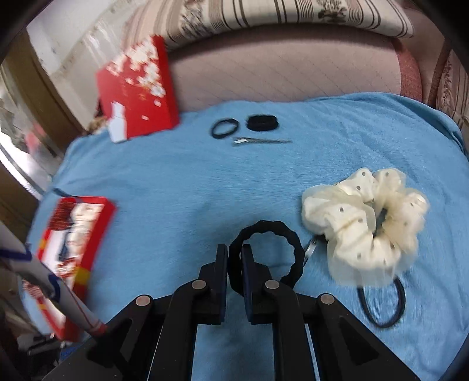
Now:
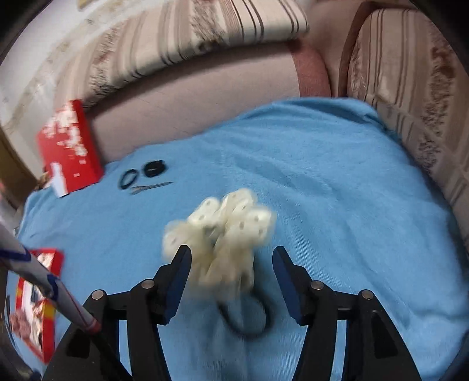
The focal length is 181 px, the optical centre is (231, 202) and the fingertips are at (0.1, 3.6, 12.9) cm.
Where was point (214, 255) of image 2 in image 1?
[381, 232]
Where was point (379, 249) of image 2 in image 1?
out of view
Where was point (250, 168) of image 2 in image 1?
[378, 150]
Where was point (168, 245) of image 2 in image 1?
[335, 211]
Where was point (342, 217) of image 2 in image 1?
[448, 221]
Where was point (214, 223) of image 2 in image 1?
[372, 198]
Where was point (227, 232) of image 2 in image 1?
[403, 209]
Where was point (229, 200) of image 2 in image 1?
[383, 177]
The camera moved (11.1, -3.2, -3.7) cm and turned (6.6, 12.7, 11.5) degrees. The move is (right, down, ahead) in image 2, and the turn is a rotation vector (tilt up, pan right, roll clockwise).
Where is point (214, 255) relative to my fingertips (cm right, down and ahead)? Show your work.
Same point in image 1: (381, 232)
Lens distortion: too large to triangulate
Depth by eye ≈ 15.9 cm
Right of the camera ≈ -1.6 cm
Down from the camera ≈ 4.8 cm
Offset = (right, down, depth) - fingertips = (-1.6, 4.8, 15.9) - (0.1, 3.6, 12.9) = (-1.7, 1.2, 3.0) cm
Between the fingers? no
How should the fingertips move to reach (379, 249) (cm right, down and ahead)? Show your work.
Same point in image 1: out of view, so can't triangulate
Depth by eye ≈ 14.3 cm
Right of the camera ≈ 16.2 cm
Down from the camera ≈ 5.2 cm
Offset = (right, down, depth) - fingertips = (16.2, 5.2, 14.3) - (0.1, 3.6, 12.9) = (16.1, 1.6, 1.4) cm
Between the fingers? no
